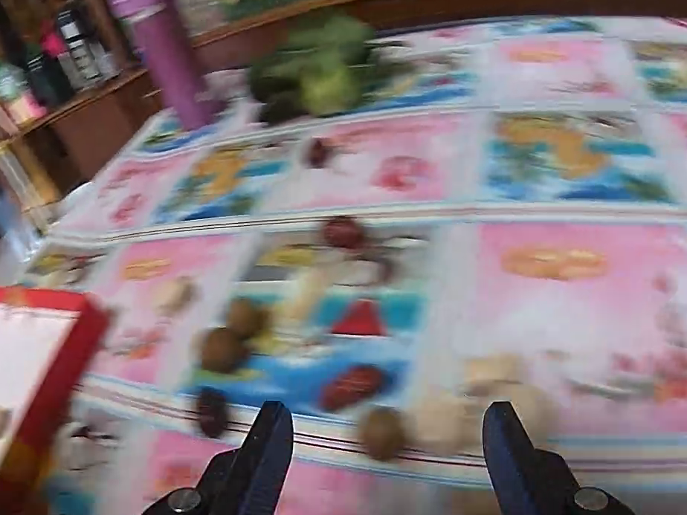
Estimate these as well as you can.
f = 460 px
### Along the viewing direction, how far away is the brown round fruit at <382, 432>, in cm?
~16.6 cm

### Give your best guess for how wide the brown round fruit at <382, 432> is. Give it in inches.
~0.7 in

